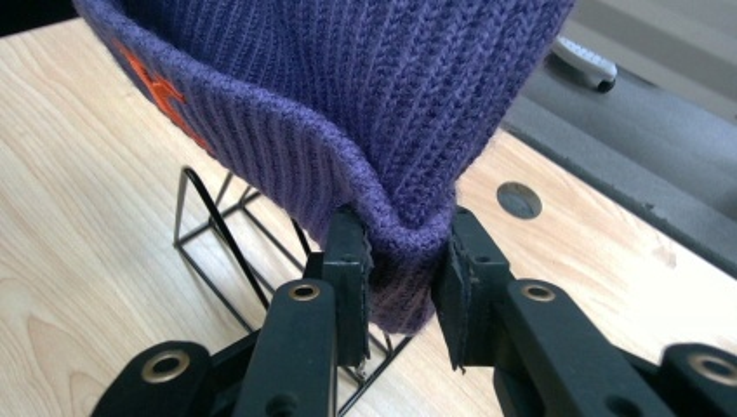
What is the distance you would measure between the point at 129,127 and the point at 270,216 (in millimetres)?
184

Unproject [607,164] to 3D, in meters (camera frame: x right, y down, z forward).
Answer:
(0.861, -0.158, 1.349)

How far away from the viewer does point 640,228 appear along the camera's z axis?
39.9cm

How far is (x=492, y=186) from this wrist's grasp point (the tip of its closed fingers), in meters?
0.320

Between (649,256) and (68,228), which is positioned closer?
(68,228)

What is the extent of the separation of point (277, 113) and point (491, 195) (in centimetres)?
34.9

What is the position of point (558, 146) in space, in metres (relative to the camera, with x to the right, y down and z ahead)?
(0.694, -0.223, 1.368)

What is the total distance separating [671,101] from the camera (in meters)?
1.641

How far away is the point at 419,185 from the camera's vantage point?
0.079 m

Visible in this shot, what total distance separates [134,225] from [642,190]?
59.27 inches

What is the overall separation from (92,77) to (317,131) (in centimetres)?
46.6

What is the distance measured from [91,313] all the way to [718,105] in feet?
4.762

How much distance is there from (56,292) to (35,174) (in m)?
0.126

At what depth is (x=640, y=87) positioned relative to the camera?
1.667 metres

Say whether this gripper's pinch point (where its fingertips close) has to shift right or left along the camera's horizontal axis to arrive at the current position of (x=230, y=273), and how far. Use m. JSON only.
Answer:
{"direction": "left", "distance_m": 0.121}

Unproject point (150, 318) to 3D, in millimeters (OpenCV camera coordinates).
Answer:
(-162, 83, 280)

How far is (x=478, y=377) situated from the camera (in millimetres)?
287

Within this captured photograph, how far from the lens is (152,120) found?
0.392 m

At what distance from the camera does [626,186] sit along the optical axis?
4.251 ft

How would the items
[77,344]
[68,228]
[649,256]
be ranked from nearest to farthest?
[77,344] → [68,228] → [649,256]

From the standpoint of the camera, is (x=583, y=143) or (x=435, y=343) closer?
(x=435, y=343)

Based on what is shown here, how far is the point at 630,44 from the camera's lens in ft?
3.608

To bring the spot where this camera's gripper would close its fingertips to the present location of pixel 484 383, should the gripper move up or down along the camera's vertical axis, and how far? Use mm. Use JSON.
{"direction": "down", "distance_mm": 126}

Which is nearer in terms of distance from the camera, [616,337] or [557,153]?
[616,337]

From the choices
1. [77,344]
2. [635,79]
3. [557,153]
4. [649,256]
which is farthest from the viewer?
[635,79]

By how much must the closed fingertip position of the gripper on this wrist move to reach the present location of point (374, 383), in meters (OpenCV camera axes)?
(-0.004, 0.121, 0.163)

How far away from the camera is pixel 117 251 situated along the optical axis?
0.306 metres
